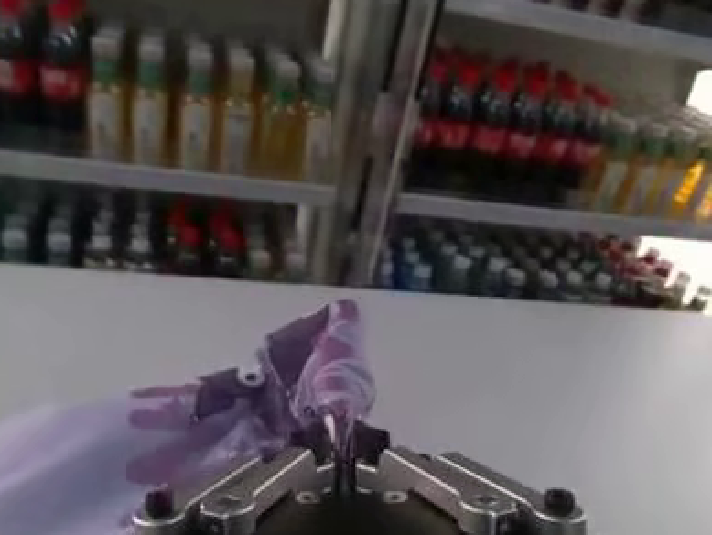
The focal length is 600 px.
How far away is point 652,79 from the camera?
1618mm

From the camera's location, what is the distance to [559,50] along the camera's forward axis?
1476 mm

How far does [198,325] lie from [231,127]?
23.81 inches

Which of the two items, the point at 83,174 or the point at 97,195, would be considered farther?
the point at 97,195

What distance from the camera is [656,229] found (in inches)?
52.52

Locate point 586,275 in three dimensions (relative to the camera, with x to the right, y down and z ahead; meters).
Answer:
(0.515, 0.020, 1.396)

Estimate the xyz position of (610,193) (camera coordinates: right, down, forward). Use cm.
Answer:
(52.1, -15.1, 128.7)

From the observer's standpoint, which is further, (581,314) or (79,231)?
(79,231)

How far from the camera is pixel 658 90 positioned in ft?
5.370

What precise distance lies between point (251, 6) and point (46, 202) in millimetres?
572

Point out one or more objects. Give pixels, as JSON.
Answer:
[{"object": "shirt", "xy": [66, 484]}]

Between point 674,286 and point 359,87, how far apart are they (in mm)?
922

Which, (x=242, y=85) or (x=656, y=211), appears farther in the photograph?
(x=656, y=211)

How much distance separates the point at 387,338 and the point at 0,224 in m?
0.854

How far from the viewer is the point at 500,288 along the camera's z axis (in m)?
1.322

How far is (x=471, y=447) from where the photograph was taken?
1.420ft

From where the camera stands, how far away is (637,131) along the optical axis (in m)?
1.260

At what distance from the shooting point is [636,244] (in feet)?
5.124
